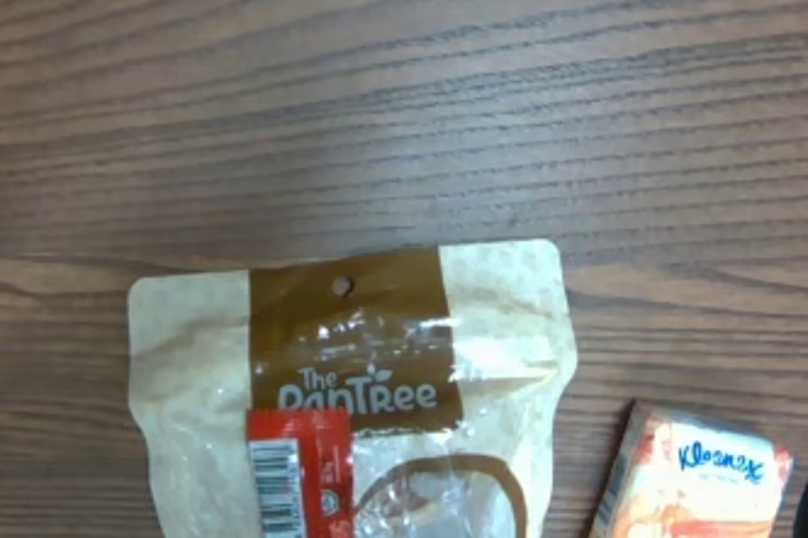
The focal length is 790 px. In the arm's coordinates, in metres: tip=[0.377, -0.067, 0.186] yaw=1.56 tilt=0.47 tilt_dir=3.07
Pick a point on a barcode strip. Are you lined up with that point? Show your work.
Barcode strip: pixel (273, 454)
Going straight down, the gripper lands at: (340, 334)
Gap right in the picture ~ -0.021 m
Gap up in the picture ~ -0.036 m
Picture right, in the arm's axes = (cos(yaw), sin(yaw)) = (cos(1.56), sin(1.56)) = (0.011, 1.000)
Picture up, in the arm's axes = (-sin(yaw), cos(yaw)) = (-1.000, 0.011)
Move = gap right * picture right + gap up * picture up = -0.021 * (0.011, 1.000) + (-0.036) * (-1.000, 0.011) = (0.036, -0.021) m
Goal = tip + move = (0.377, -0.067) + (0.036, -0.021) = (0.413, -0.088) m
Length of the move = sqrt(0.036**2 + (-0.021)**2) = 0.042 m
Lined up (within 0.02 m)? 0.042 >= 0.02, so no
